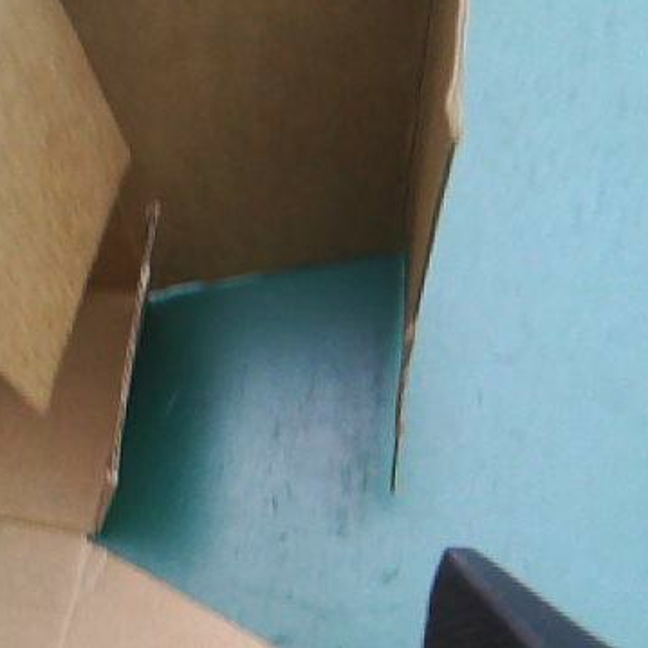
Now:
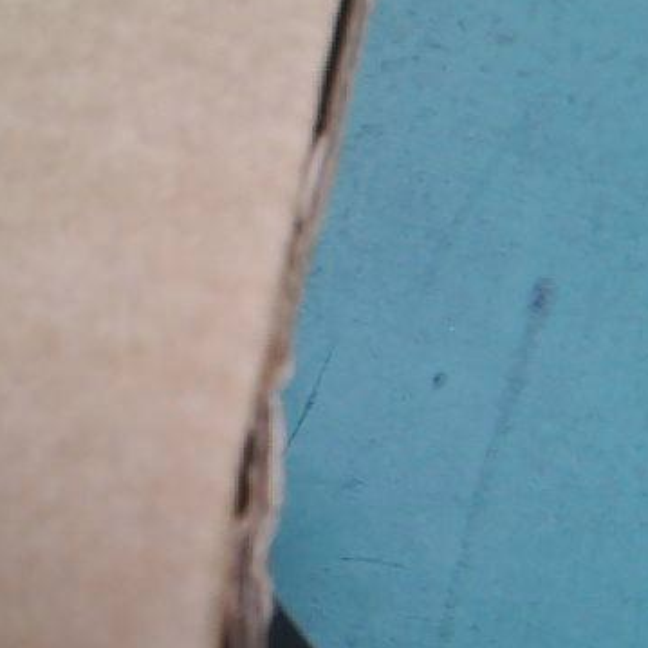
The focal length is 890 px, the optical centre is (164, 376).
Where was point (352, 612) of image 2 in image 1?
[312, 341]
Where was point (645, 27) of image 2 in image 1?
out of view
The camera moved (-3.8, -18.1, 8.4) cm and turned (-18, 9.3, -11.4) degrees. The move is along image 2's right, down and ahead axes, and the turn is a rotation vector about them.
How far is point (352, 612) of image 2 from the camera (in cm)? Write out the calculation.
Same point in image 1: (312, 341)
Lens distortion: small
With the camera's turn undone = (312, 341) rotated by (18, -9.3, 11.4) degrees = (203, 69)
Shift in y = 69 - 612 = -543 px
Pixels from centre = 69 - 376 = -307 px
Depth = (focal length * move down - pixels from centre * move ahead) / shift = (890 * (-18.1) - (-307) * 8.4) / (-543) = (-16109 - (-2578.8)) / (-543) = -13530.2 / (-543) = 24.9 cm
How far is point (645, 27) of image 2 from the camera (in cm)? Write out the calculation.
Same point in image 1: out of view, so can't triangulate
Depth by eye ~ 26.3 cm
